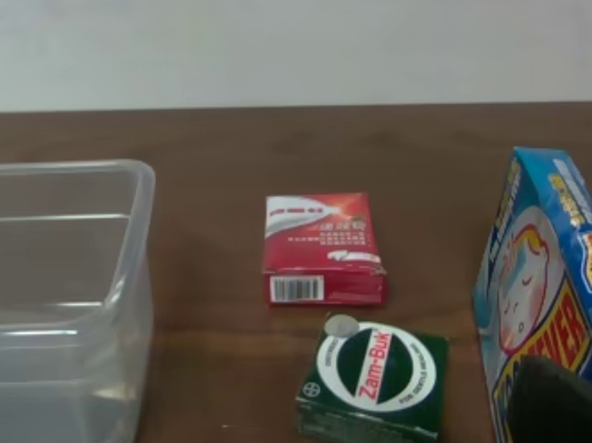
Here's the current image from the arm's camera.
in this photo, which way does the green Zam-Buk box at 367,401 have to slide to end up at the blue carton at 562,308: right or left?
right
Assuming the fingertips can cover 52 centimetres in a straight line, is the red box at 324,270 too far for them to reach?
no
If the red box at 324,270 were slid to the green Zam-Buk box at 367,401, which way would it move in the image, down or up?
down
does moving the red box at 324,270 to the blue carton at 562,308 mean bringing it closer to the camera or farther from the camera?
closer
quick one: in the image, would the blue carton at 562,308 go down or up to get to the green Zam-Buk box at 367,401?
down
